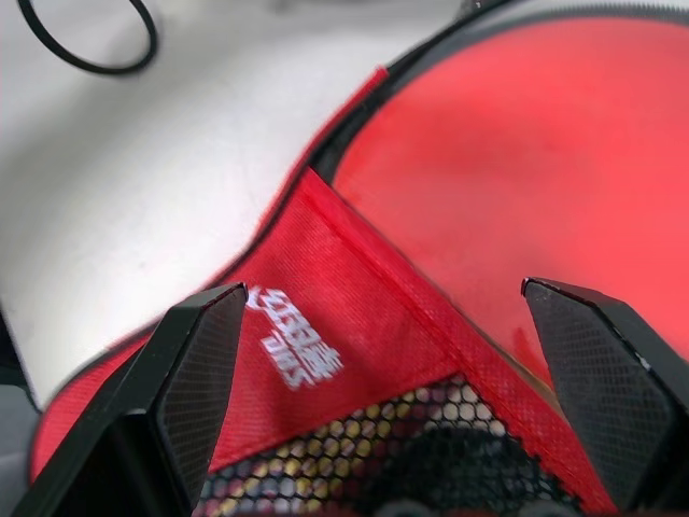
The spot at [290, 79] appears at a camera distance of 8.0in.
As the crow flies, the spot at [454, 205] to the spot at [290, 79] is 4.2in.
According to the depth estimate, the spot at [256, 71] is 8.3in from the camera.
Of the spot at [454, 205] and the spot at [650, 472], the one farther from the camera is the spot at [454, 205].
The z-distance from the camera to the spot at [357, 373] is 5.1in.
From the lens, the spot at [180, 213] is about 7.1in away.
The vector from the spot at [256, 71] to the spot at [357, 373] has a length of 6.3in.
